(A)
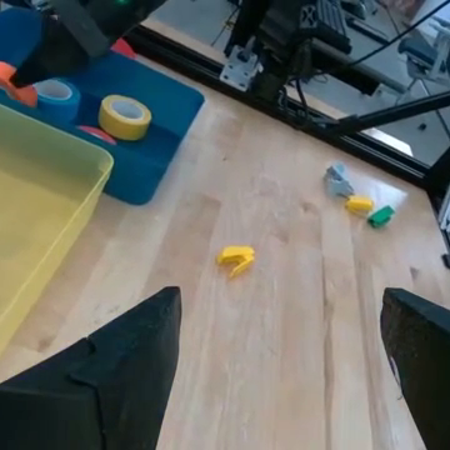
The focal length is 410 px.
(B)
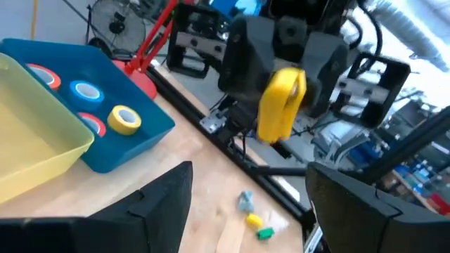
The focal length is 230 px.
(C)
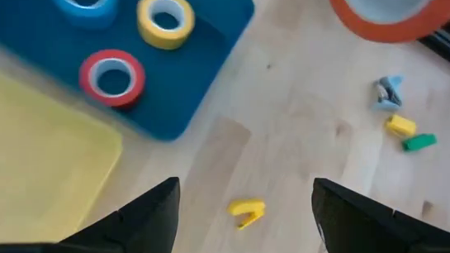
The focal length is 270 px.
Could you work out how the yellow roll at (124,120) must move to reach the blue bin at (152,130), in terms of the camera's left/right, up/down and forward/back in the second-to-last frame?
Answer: 1.5 inches right / 0.8 inches down / 2.2 inches forward
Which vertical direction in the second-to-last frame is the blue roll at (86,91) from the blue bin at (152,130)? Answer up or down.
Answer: up
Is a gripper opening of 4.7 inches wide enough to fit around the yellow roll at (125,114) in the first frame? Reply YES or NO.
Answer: YES
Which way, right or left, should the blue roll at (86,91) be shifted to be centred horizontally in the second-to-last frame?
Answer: right
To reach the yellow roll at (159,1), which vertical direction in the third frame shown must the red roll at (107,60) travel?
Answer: up
